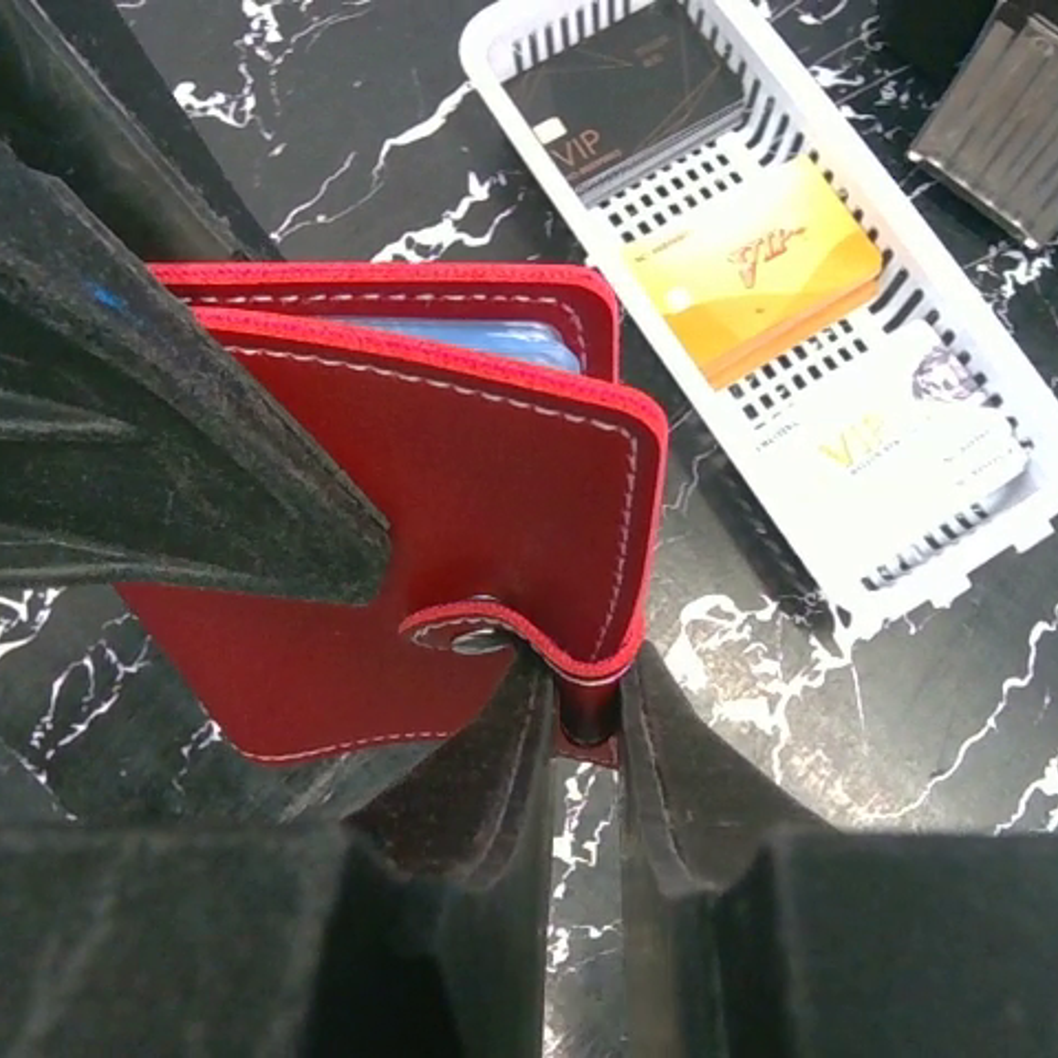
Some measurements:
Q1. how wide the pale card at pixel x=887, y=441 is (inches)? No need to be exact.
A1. About 3 in.

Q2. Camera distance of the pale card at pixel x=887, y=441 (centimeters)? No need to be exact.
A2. That's 34 cm.

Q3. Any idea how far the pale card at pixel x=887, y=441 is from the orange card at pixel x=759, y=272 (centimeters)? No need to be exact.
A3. Just about 8 cm.

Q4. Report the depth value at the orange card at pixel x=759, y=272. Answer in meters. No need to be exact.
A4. The orange card at pixel x=759, y=272 sits about 0.36 m away.

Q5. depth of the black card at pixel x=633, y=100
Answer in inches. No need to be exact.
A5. Somewhere near 15 in.

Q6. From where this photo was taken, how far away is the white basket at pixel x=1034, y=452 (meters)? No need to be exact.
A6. Somewhere near 0.34 m.

